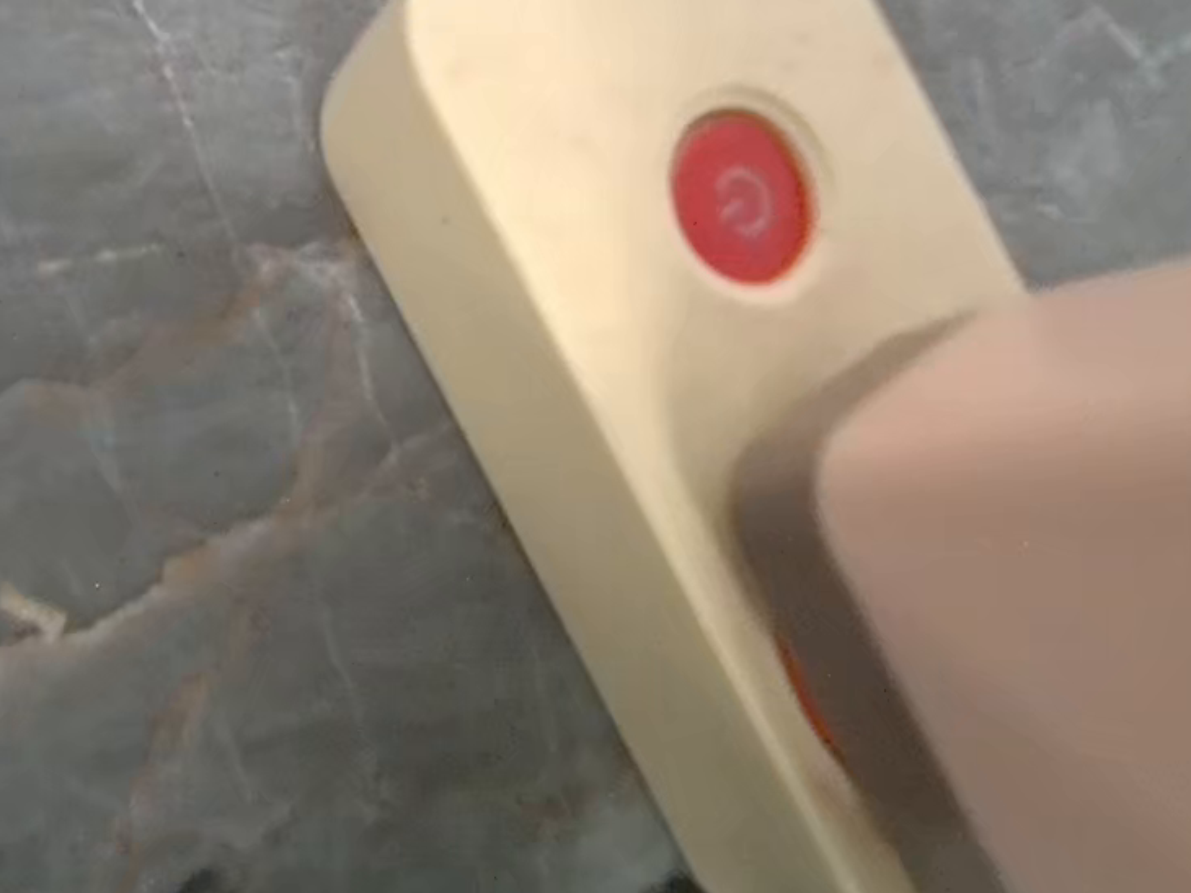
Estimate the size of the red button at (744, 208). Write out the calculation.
Real span ≈ 1.5 cm
Edge pixels: (707, 114), (774, 282)
Apparent span = sqrt((774 - 707)^2 + (282 - 114)^2) = 181 px
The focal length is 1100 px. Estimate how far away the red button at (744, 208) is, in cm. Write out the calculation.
Distance = focal length * real span / apparent span = 1100 * 1.5 / 181 = 9.1 cm
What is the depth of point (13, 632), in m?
0.097
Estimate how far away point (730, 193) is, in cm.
9.3
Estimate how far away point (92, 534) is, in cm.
10.0
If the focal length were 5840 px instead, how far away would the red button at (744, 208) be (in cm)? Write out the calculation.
Distance = focal length * real span / apparent span = 5840 * 1.5 / 181 = 48.4 cm
